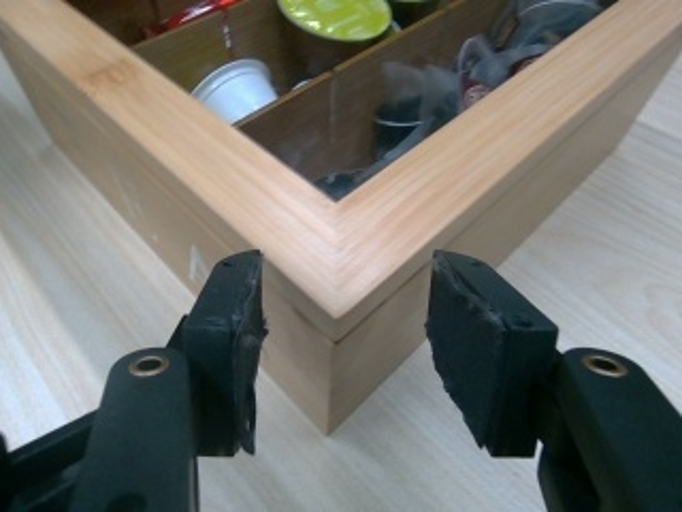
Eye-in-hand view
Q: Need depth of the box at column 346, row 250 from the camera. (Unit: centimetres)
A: Roughly 10.9 cm.
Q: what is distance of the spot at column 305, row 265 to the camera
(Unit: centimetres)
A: Roughly 10.6 cm.
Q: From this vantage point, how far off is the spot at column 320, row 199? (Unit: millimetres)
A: Roughly 118 mm.
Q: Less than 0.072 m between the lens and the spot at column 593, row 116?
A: No.
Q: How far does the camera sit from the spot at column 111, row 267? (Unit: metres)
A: Roughly 0.207 m.
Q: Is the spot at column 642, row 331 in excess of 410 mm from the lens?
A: No.
